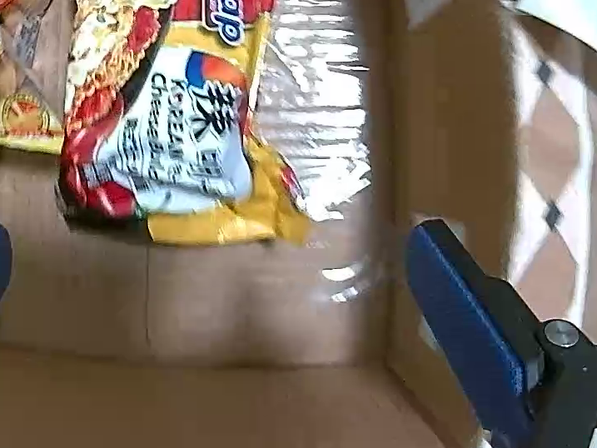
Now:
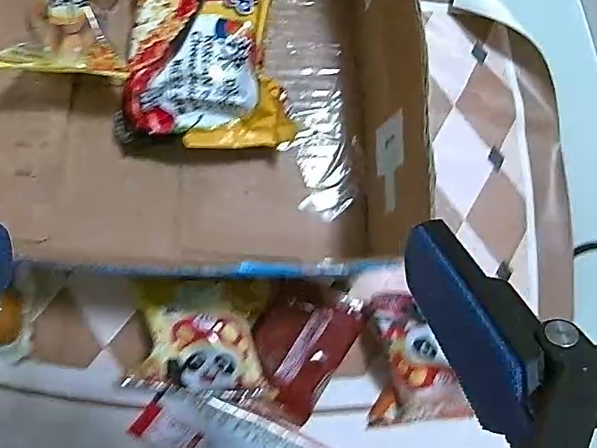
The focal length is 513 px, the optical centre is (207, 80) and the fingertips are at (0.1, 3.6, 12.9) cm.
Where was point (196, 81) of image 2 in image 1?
[160, 152]
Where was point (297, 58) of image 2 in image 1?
[306, 95]
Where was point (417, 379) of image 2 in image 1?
out of view
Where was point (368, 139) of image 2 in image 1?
[401, 217]
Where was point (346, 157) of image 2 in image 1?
[371, 242]
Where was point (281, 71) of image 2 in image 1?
[283, 113]
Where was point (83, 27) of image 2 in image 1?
out of view
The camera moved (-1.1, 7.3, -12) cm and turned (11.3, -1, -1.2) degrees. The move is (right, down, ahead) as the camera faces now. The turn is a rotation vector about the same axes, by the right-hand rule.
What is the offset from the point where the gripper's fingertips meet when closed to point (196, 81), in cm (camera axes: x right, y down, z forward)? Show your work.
In image 1: (160, 152)
Lens distortion: small
Corrected for the turn = (160, 152) rotated by (-11.3, 1, 1.2) degrees = (164, 258)
Disparity in y = 258 - 81 = 177 px
Pixels from centre = 258 - 80 = 178 px
Depth = (focal length · move down - pixels from centre · move ahead) / disparity = (513 · 7.3 - 178 · (-12)) / 177 = (3744.9 - (-2136)) / 177 = 5880.9 / 177 = 33.2 cm
Right of the camera = (x - centre x) · depth / focal length = (196 - 207) · 33.2 / 513 = -0.7 cm
Down from the camera = (y - centre y) · depth / focal length = (81 - 80) · 33.2 / 513 = 0.1 cm
From the fingertips = (right, down, depth) - fingertips = (-0.7, 0.1, 33.2) - (0.1, 3.6, 12.9) = (-0.8, -3.5, 20.3) cm
Would closing now pinch that exact spot? no
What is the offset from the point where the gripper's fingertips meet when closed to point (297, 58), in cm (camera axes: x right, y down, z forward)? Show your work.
In image 1: (306, 95)
Lens distortion: small
Corrected for the turn = (306, 95) rotated by (-11.3, 1, 1.2) degrees = (317, 201)
Disparity in y = 201 - 58 = 143 px
Pixels from centre = 201 - 80 = 121 px
Depth = (focal length · move down - pixels from centre · move ahead) / disparity = (513 · 7.3 - 121 · (-12)) / 143 = (3744.9 - (-1452)) / 143 = 5196.9 / 143 = 36.3 cm
Right of the camera = (x - centre x) · depth / focal length = (297 - 207) · 36.3 / 513 = 6.4 cm
Down from the camera = (y - centre y) · depth / focal length = (58 - 80) · 36.3 / 513 = -1.6 cm
From the fingertips = (right, down, depth) - fingertips = (6.4, -1.6, 36.3) - (0.1, 3.6, 12.9) = (6.3, -5.2, 23.4) cm
Would closing now pinch that exact spot? no
